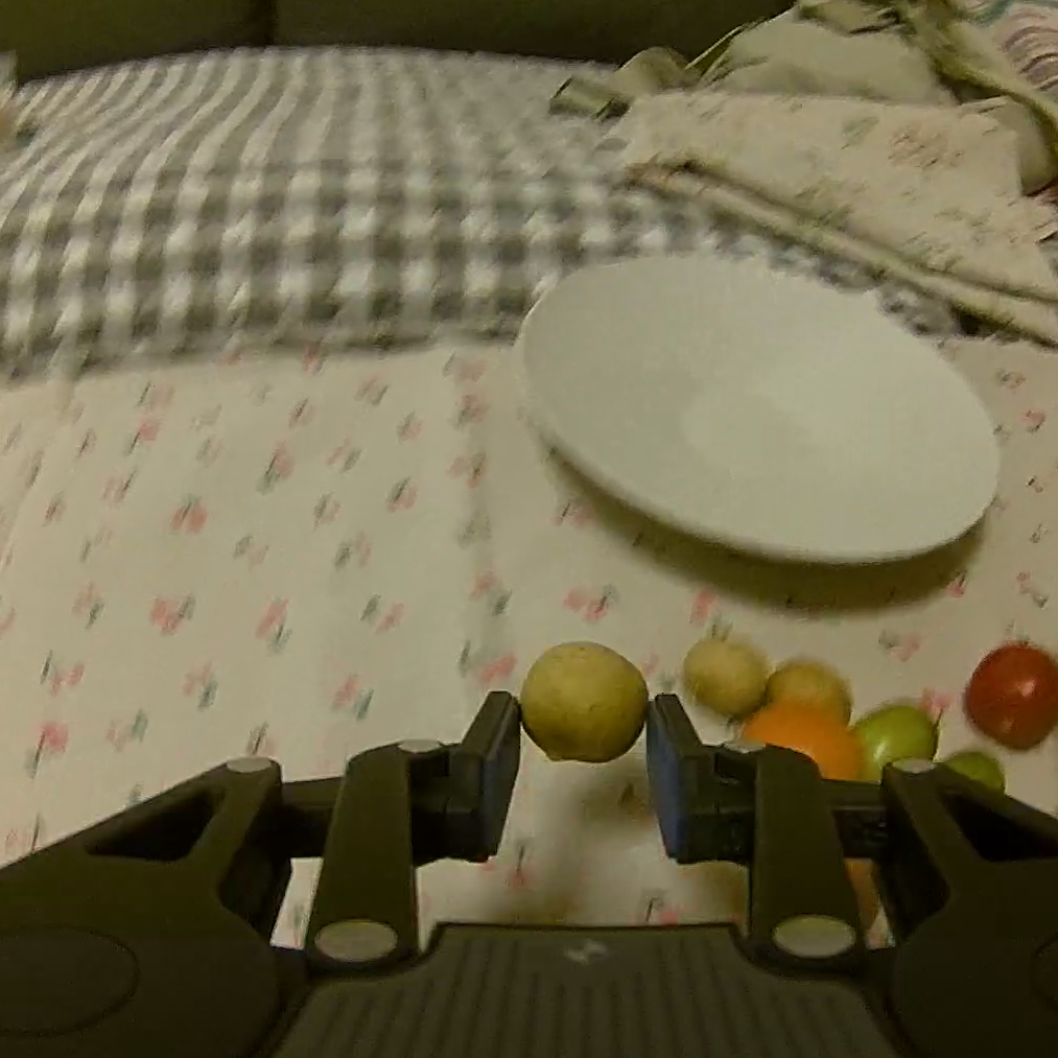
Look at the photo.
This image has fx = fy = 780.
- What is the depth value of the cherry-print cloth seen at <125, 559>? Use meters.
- 0.258 meters
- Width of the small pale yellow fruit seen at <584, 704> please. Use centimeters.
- 2.5 centimeters
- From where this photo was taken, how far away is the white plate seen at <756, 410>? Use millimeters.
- 358 millimeters
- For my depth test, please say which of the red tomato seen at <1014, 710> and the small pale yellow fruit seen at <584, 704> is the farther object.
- the red tomato
